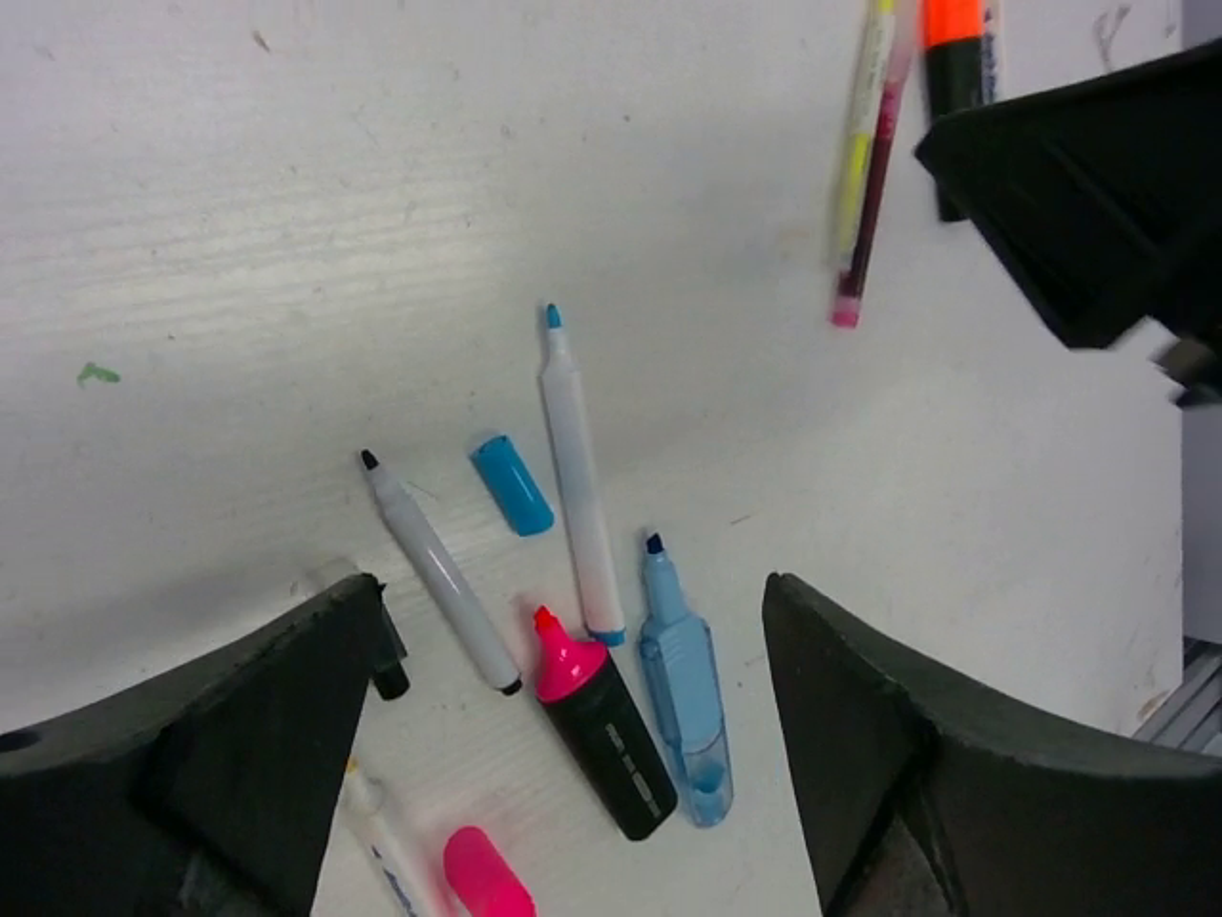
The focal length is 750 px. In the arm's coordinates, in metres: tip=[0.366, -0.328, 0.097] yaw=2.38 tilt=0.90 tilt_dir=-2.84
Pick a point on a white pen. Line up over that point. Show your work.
White pen: at (579, 488)
Going straight down, the gripper lands at: (441, 525)
Offset right in the picture ≈ 0.043 m
Offset up in the picture ≈ 0.009 m
Picture right, in the arm's axes = (cos(yaw), sin(yaw)) = (cos(2.38), sin(2.38)) = (-0.724, 0.690)
Picture up, in the arm's axes = (-sin(yaw), cos(yaw)) = (-0.690, -0.724)
Move = offset right * picture right + offset up * picture up = 0.043 * (-0.724, 0.690) + 0.009 * (-0.690, -0.724) = (-0.037, 0.023) m
New position = tip + move = (0.366, -0.328) + (-0.037, 0.023) = (0.329, -0.305) m
Length of the move = sqrt((-0.037)^2 + 0.023^2) = 0.044 m
Lined up already (within 0.02 m)? 0.044 >= 0.02, so no
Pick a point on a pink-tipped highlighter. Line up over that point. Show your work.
Pink-tipped highlighter: at (610, 738)
Going straight down, the gripper lands at: (441, 525)
Offset right in the picture ≈ 0.051 m
Offset up in the picture ≈ -0.073 m
Picture right, in the arm's axes = (cos(yaw), sin(yaw)) = (cos(2.38), sin(2.38)) = (-0.724, 0.690)
Picture up, in the arm's axes = (-sin(yaw), cos(yaw)) = (-0.690, -0.724)
Move = offset right * picture right + offset up * picture up = 0.051 * (-0.724, 0.690) + (-0.073) * (-0.690, -0.724) = (0.013, 0.088) m
New position = tip + move = (0.366, -0.328) + (0.013, 0.088) = (0.379, -0.240) m
Length of the move = sqrt(0.013^2 + 0.088^2) = 0.089 m
Lined up already (within 0.02 m)? 0.089 >= 0.02, so no
